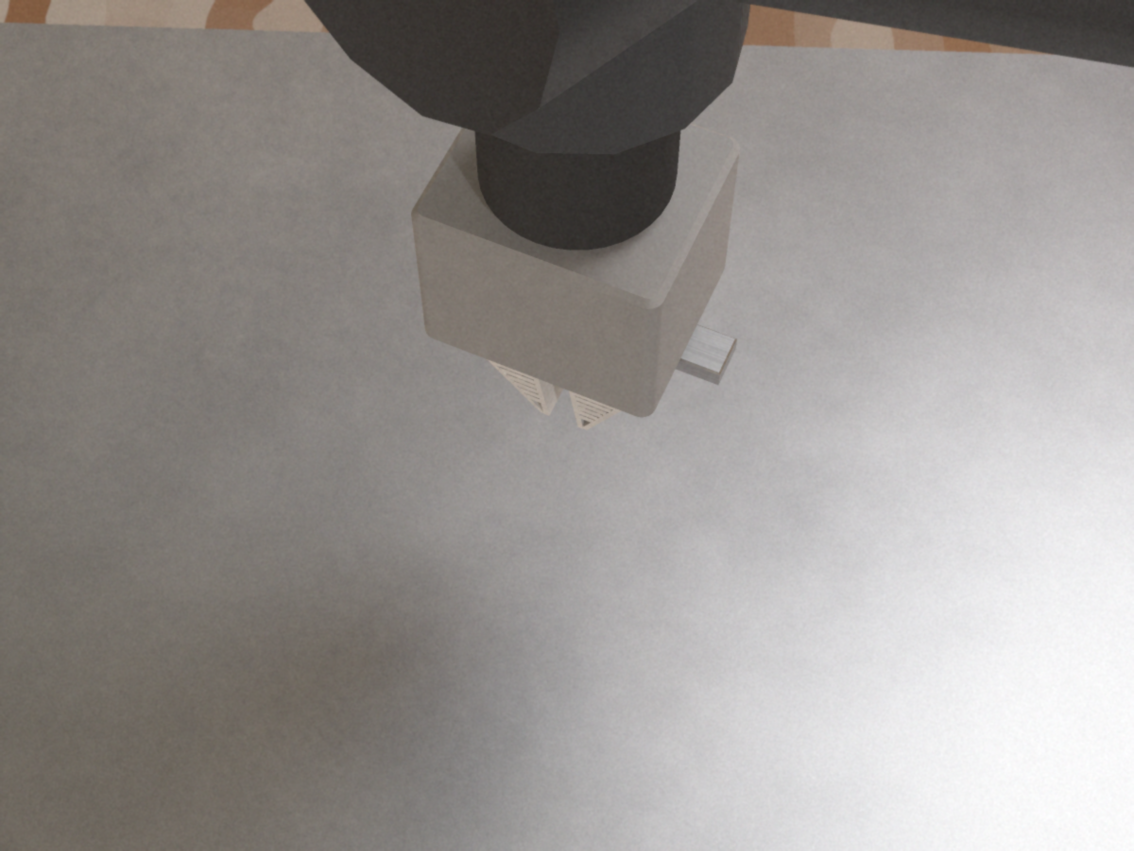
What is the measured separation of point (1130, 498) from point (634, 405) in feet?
0.76

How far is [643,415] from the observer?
1.598 feet

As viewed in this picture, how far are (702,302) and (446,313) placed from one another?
0.07 metres

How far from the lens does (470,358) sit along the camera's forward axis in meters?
0.66

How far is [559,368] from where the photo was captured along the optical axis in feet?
1.59

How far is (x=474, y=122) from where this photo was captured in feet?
1.15

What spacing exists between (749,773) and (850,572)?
8.2cm

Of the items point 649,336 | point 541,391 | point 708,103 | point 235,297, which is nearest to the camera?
point 708,103

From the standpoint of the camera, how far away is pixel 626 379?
0.47 m

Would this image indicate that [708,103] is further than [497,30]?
Yes

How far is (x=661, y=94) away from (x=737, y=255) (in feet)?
1.02

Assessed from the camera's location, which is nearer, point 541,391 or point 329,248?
point 541,391

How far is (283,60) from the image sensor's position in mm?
751

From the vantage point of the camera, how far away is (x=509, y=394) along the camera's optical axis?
0.65 m

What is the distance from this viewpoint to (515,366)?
0.49 metres

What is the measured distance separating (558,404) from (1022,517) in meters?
0.16

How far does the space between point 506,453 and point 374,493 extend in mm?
47

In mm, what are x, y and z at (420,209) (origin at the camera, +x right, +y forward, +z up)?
(-36, 456, 53)

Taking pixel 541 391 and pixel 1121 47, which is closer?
pixel 1121 47

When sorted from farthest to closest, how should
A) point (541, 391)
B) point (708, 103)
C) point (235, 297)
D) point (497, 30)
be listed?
point (235, 297) > point (541, 391) > point (708, 103) > point (497, 30)

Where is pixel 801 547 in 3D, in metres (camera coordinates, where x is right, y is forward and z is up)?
(0.078, 0.618, -0.041)

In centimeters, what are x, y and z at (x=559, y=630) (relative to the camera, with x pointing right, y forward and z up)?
(-0.2, 59.9, -6.6)

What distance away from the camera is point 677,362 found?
49.4 centimetres
